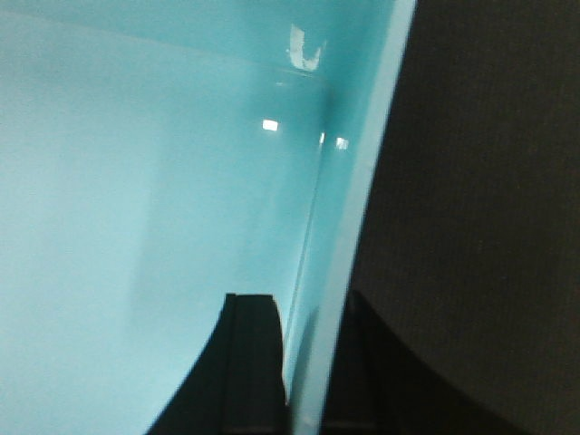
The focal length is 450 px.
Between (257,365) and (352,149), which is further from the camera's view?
(352,149)

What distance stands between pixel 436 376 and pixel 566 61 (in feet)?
0.599

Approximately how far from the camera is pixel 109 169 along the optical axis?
0.195 meters

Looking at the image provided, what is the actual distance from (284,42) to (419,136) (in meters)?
0.079

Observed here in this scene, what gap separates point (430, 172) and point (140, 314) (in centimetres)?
14.5

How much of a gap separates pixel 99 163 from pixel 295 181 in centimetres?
8.5

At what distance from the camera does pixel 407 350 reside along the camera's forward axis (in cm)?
8.6

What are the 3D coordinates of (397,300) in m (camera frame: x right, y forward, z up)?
(0.050, 0.207, -0.045)

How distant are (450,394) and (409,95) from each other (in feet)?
0.531

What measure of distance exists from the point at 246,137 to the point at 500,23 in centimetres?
12.7

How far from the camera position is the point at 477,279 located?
0.664 ft

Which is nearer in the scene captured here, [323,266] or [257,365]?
[257,365]

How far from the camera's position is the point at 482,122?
204 mm

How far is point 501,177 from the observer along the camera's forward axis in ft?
0.663

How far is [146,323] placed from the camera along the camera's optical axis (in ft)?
0.643

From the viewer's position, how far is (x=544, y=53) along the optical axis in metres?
0.202

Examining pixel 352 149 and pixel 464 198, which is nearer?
pixel 352 149

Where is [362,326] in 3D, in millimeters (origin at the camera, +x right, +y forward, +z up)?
(15, 92, -25)

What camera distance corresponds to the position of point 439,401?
0.070m

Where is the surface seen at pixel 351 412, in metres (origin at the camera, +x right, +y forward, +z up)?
(0.010, 0.074, -0.034)

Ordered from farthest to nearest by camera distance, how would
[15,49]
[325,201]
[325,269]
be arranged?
[15,49]
[325,201]
[325,269]

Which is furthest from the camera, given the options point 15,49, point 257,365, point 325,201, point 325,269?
point 15,49

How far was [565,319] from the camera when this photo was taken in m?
0.197
